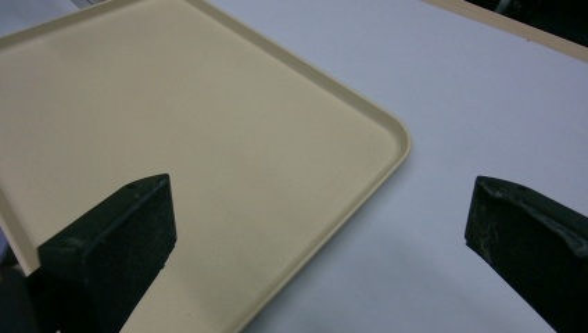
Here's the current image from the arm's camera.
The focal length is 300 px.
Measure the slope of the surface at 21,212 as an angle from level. about 2 deg
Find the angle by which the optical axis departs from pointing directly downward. about 36 deg
